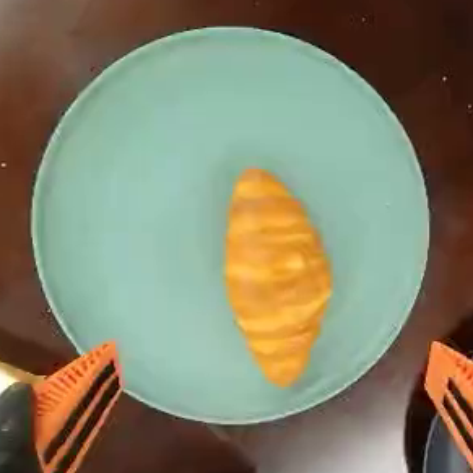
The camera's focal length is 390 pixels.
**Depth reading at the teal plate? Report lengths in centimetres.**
24.2 centimetres

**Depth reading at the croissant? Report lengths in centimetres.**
23.0 centimetres

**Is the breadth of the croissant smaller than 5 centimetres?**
No

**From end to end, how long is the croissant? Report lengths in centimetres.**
13.4 centimetres

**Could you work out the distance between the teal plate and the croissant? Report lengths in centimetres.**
12.5 centimetres

